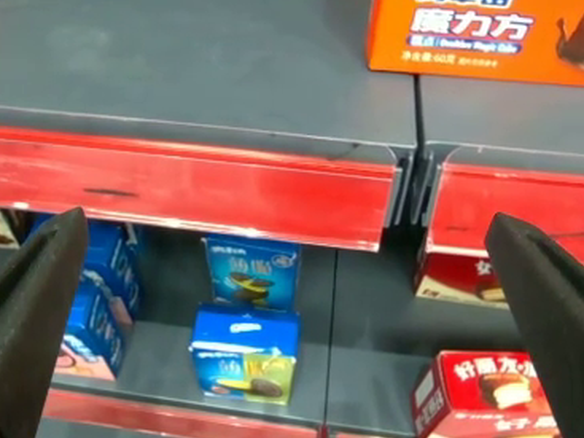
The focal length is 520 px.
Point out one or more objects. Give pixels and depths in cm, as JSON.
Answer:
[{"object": "orange chocolate box", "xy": [565, 23], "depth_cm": 23.0}]

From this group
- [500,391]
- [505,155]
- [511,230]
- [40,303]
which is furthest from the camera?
[500,391]

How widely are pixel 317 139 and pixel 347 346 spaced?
407mm

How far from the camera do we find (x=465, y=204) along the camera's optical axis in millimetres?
228

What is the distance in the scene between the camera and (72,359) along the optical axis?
0.51 meters

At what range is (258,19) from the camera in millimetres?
279

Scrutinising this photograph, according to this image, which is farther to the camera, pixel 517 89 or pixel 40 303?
pixel 517 89

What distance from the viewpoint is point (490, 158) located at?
0.22 meters

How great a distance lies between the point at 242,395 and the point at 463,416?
0.21 meters

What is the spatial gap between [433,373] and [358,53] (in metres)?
0.33

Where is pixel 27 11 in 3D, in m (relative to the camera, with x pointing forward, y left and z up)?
(0.275, 0.142, 0.110)

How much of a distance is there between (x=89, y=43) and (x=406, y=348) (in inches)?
18.28

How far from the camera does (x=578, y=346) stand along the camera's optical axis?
0.302 feet

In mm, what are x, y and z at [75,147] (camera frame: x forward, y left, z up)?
(225, 95, 31)

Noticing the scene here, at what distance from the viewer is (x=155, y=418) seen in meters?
0.55

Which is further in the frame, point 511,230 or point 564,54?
point 564,54

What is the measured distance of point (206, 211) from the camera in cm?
23.7

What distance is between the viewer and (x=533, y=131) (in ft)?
0.76
